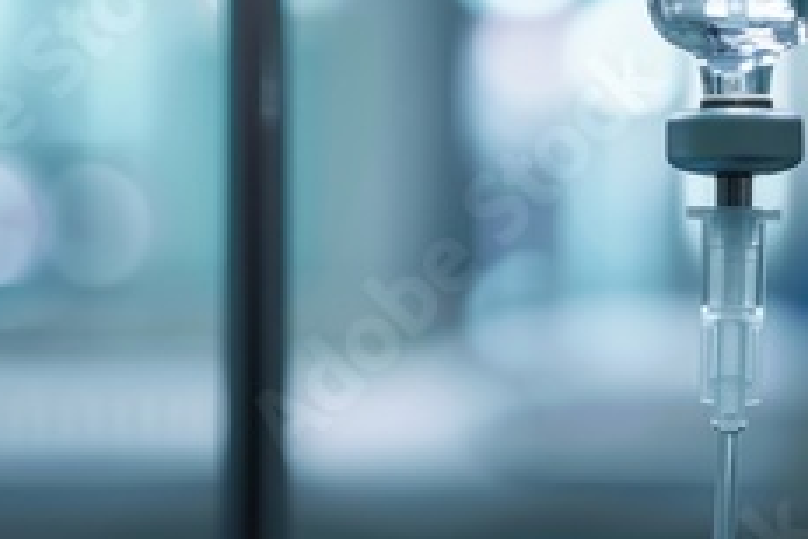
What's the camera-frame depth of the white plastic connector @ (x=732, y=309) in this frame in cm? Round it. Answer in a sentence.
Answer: That's 31 centimeters.
